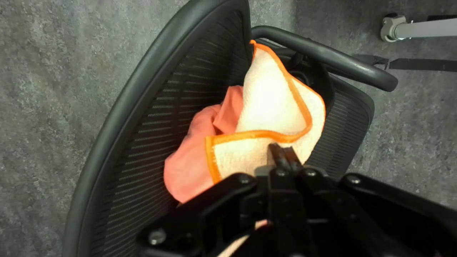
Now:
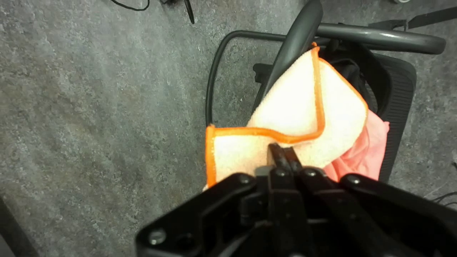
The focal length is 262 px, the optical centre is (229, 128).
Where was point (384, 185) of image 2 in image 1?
on the gripper
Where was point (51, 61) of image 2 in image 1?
[29, 5]
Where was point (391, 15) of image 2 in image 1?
[375, 51]
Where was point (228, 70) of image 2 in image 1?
hidden
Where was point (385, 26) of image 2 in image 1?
[368, 60]
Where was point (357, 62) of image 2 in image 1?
[313, 80]
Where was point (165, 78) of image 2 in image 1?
[142, 54]
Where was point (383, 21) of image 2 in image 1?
[367, 55]
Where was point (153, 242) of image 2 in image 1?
on the gripper
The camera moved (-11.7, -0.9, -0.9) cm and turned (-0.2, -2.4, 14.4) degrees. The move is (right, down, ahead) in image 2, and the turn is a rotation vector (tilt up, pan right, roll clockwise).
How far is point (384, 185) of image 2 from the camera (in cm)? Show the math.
Match in image 1: it moves with the camera, so can't triangulate
Depth ≈ 11.6 cm
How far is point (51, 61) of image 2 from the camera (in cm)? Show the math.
Match in image 1: (29, 5)
Lens distortion: small
Without the rotation = (29, 5) rotated by (0.2, 2.4, -14.4) degrees = (22, 59)
Shift in x = 22 − 51 = -29 px
Pixels from centre = 22 − 229 = -207 px
Depth = (focal length × move right − pixels from centre × move ahead) ÷ shift = (262 × (-11.7) − (-207) × (-0.9)) ÷ (-29) = (-3065.4 − 186.3) ÷ (-29) = -3251.7 ÷ (-29) = 112.1 cm
